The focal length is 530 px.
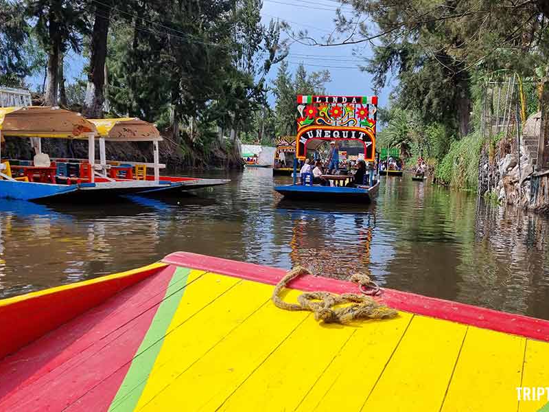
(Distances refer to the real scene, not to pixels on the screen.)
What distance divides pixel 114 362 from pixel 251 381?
85 cm

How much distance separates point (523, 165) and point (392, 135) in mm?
48157

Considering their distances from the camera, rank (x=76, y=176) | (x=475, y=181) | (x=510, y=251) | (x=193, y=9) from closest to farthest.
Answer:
(x=510, y=251) → (x=76, y=176) → (x=475, y=181) → (x=193, y=9)

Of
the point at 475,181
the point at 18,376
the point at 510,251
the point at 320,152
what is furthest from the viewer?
the point at 320,152

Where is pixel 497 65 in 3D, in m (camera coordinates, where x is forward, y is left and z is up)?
(16.30, -6.81, 4.29)

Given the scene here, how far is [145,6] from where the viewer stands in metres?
29.7

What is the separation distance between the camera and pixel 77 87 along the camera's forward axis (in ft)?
165

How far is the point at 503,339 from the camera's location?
2.70 meters

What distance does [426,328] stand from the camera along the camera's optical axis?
2880mm

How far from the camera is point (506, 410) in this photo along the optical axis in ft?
7.35

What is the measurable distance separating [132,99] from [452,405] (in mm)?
34550

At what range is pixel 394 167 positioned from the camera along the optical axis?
160ft

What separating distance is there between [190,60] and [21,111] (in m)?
19.0

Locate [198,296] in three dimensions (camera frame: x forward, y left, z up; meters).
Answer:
(3.54, 0.51, -0.60)

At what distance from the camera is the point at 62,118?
15.0 m

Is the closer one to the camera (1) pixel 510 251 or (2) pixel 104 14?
(1) pixel 510 251

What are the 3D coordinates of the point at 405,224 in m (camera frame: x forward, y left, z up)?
(13.06, -3.23, -0.46)

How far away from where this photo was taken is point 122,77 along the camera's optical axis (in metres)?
36.2

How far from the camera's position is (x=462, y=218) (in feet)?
47.5

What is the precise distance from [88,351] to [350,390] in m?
1.61

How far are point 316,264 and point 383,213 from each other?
771cm

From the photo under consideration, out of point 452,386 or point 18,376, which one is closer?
point 452,386
